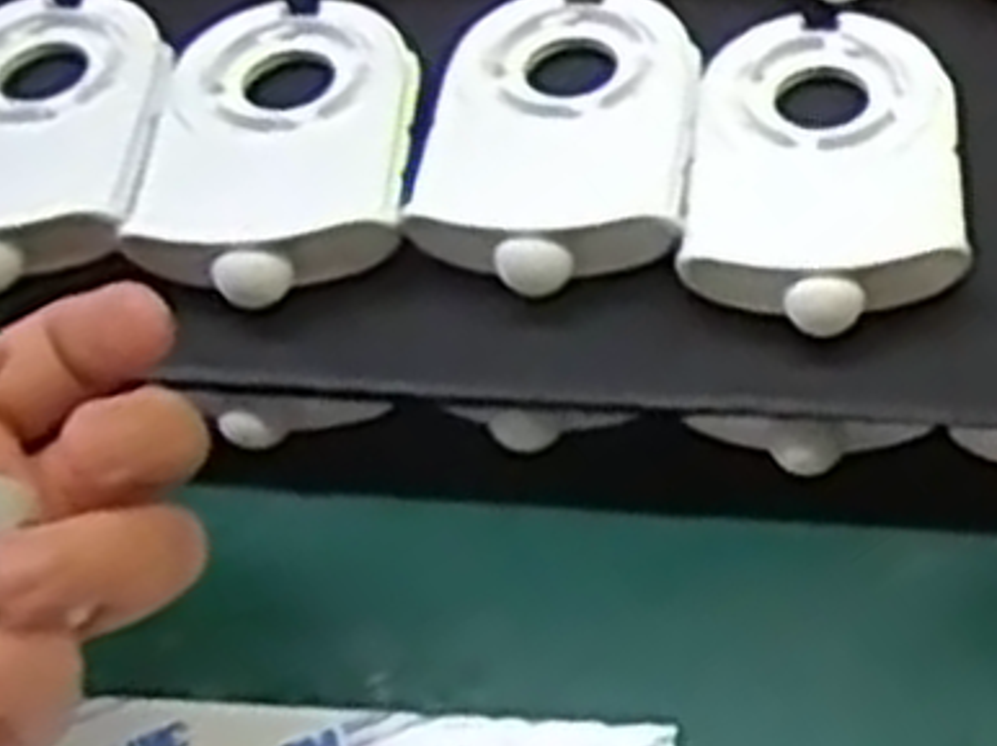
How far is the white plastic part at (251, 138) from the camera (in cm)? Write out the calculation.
Edges: (270, 2), (268, 308)
True span: about 6.6 cm
Span in pixels = sqrt((270 - 268)^2 + (308 - 2)^2) = 306 px
Focal length: about 1990 px
Distance = focal length * true span / span in pixels = 1990 * 6.6 / 306 = 42.9 cm
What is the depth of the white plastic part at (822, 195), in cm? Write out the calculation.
Edges: (838, 17), (838, 338)
True span: about 6.8 cm
Span in pixels = 338 - 17 = 321 px
Distance = focal length * true span / span in pixels = 1990 * 6.8 / 321 = 42.2 cm
